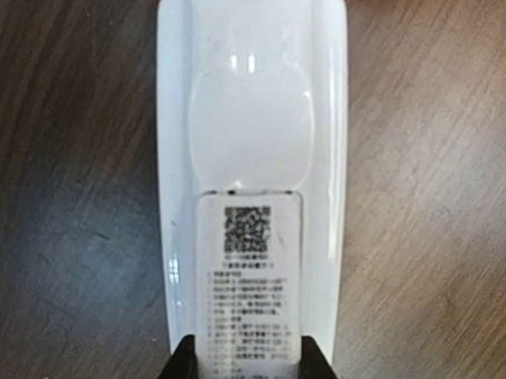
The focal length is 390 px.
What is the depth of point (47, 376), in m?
0.126
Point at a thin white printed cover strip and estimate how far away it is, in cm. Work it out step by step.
Pixel: (247, 253)
Edge pixels: (197, 305), (298, 305)
Span in the image = 298 − 197 = 101 px
True span ≈ 2.3 cm
Distance from the camera = focal length × true span ÷ span in the image = 390 × 2.3 ÷ 101 = 8.9 cm
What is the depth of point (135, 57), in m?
0.108
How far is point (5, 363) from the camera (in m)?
0.126
